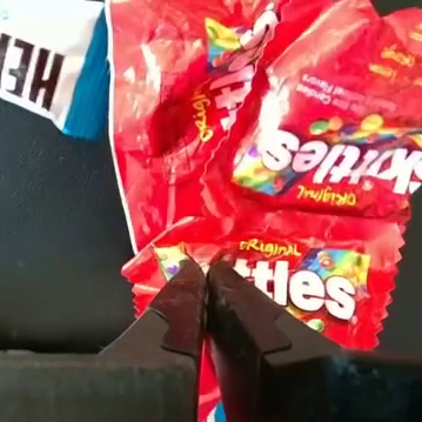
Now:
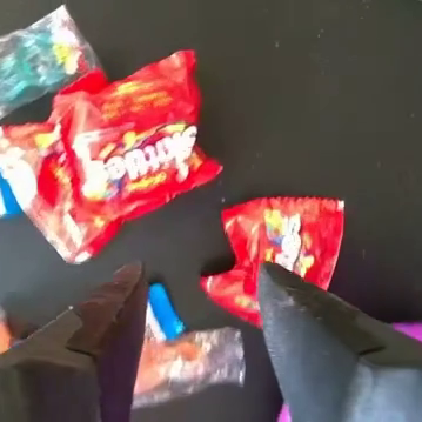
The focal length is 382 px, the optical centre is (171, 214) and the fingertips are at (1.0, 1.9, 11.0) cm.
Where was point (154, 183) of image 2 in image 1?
[336, 203]
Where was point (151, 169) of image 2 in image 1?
[346, 181]
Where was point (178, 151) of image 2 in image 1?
[400, 176]
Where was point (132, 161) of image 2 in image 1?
[334, 158]
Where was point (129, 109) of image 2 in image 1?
[412, 80]
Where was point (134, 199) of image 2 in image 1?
[285, 208]
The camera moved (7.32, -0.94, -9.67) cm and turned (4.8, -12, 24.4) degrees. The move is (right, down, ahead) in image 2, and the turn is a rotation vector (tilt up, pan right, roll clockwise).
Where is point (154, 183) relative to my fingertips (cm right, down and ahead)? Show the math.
Match in image 1: (336, 203)
Lens distortion: small
With the camera's turn undone = (336, 203) rotated by (-4.8, 12, -24.4) degrees = (422, 142)
Disparity in x = 422 - 154 = 268 px
Pixels from centre = 422 - 171 = 251 px
Depth = (focal length × move right - pixels from centre × move ahead) / disparity = (382 × 7.32 - 251 × (-9.67)) / 268 = (2796.24 - (-2427.17)) / 268 = 5223.41 / 268 = 19.5 cm
Right of the camera = (x - centre x) × depth / focal length = (154 - 171) × 19.5 / 382 = -0.9 cm
Down from the camera = (y - centre y) × depth / focal length = (183 - 214) × 19.5 / 382 = -1.6 cm
Offset = (right, down, depth) - fingertips = (-0.9, -1.6, 19.5) - (1.0, 1.9, 11.0) = (-1.9, -3.5, 8.5) cm
Between the fingers? no
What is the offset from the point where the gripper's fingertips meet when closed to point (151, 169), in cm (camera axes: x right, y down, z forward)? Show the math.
Match in image 1: (346, 181)
Lens distortion: small
With the camera's turn undone = (346, 181) rotated by (-4.8, 12, -24.4) degrees = (422, 115)
Disparity in x = 422 - 151 = 271 px
Pixels from centre = 422 - 171 = 251 px
Depth = (focal length × move right - pixels from centre × move ahead) / disparity = (382 × 7.32 - 251 × (-9.67)) / 271 = (2796.24 - (-2427.17)) / 271 = 5223.41 / 271 = 19.3 cm
Right of the camera = (x - centre x) × depth / focal length = (151 - 171) × 19.3 / 382 = -1.0 cm
Down from the camera = (y - centre y) × depth / focal length = (169 - 214) × 19.3 / 382 = -2.3 cm
Offset = (right, down, depth) - fingertips = (-1.0, -2.3, 19.3) - (1.0, 1.9, 11.0) = (-2.0, -4.2, 8.3) cm
Between the fingers? no
